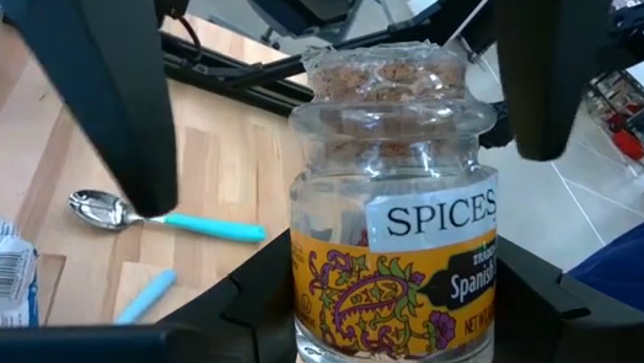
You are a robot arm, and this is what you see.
In the real scene, point (128, 153) and the spice jar at pixel (396, 203) are separated by five centimetres, point to point.
The distance of point (508, 206) from point (96, 0) is about two hundred ninety-seven centimetres.
The Euclidean distance from point (117, 4) to point (197, 68) measures fifty-three centimetres.
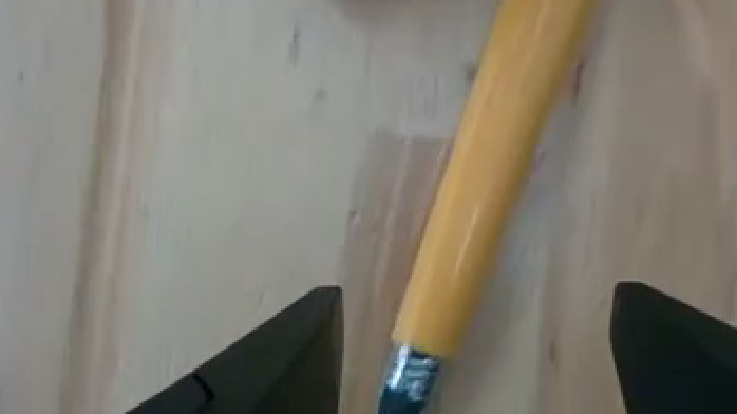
In the real scene, point (279, 17) and the yellow-handled spoon at pixel (474, 208) are separated by six centimetres, point to point.
The distance of point (700, 347) from point (218, 294) is about ten centimetres.
The Euclidean distance from point (5, 170) to point (305, 246) measures seven centimetres.
